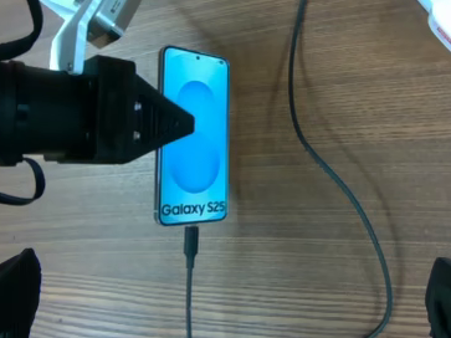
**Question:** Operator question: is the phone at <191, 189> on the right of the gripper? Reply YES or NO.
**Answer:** NO

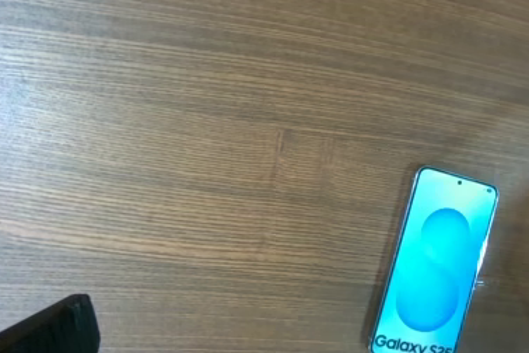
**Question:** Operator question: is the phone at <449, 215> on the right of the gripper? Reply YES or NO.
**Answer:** YES

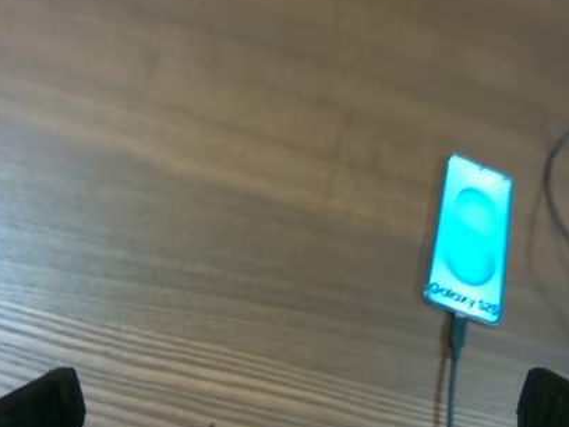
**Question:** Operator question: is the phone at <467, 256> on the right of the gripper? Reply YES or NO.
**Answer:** YES

